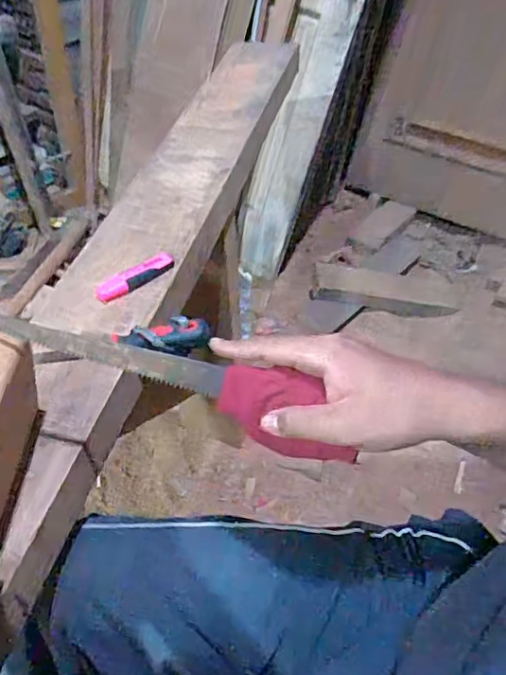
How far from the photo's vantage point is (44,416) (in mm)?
533

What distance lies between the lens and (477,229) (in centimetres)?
201.8

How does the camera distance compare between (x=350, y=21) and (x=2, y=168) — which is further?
(x=2, y=168)

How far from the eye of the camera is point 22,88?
2.070m

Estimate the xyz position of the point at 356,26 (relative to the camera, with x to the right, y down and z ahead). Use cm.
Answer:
(25.3, -77.5, 149.4)

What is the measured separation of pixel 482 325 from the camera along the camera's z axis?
5.651ft

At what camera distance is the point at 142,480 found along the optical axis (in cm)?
113.9

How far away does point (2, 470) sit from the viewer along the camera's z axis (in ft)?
1.544

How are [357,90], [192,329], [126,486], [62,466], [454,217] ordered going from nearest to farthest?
[62,466] < [192,329] < [126,486] < [357,90] < [454,217]

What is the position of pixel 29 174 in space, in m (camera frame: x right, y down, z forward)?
(-0.873, -0.630, 2.136)

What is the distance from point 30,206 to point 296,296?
1.119m

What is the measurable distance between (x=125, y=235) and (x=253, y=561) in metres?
0.456

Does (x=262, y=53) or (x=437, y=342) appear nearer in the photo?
(x=262, y=53)

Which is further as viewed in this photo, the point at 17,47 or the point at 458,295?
the point at 17,47

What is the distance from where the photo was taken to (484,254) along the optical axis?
6.146 feet

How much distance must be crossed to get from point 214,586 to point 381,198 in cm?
191.0

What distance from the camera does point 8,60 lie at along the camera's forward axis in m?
2.030

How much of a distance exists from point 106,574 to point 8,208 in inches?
72.92

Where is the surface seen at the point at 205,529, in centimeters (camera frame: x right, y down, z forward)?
(-4.7, 18.9, 52.5)

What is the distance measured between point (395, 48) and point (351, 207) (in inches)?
22.58

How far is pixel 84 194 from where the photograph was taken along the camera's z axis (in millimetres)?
2235

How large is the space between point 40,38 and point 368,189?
1.325m

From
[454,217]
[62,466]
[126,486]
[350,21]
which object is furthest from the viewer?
[454,217]
